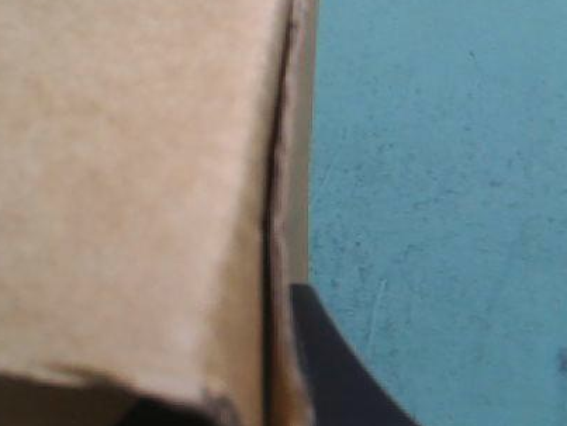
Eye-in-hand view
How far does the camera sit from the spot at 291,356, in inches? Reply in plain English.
The spot at 291,356 sits 3.8in from the camera.

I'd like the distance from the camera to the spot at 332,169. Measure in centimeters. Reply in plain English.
In camera coordinates, the spot at 332,169 has a depth of 31.0cm.

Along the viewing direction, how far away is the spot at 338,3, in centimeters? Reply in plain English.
The z-distance from the camera to the spot at 338,3 is 34.9cm.

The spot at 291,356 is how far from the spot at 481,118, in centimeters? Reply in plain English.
As the crow flies, the spot at 481,118 to the spot at 291,356 is 25.2cm.

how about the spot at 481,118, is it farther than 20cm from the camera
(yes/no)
Yes

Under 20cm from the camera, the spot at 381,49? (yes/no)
No

